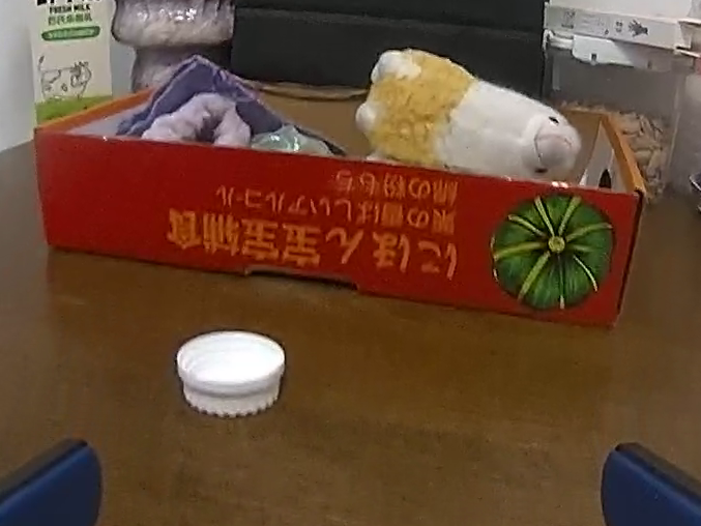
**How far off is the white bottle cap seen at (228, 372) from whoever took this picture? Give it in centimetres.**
28.5 centimetres

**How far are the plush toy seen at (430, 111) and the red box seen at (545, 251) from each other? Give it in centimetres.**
9.5 centimetres

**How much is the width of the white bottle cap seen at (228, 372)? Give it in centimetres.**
3.9 centimetres

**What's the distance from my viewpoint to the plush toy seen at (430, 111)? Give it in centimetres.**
39.2 centimetres

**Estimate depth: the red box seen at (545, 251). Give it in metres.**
0.362 metres

